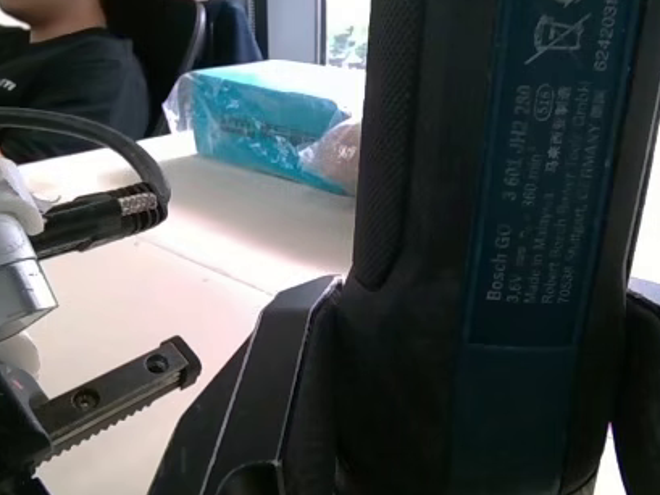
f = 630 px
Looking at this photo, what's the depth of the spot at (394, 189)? Depth: 7.1 cm.
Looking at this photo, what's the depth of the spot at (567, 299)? Depth: 6.9 cm.
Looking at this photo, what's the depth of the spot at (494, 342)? Depth: 7.0 cm.
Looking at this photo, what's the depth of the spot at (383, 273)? Depth: 7.4 cm.
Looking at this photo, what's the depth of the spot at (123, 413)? Depth: 16.4 cm.
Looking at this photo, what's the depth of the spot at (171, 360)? Depth: 17.6 cm.
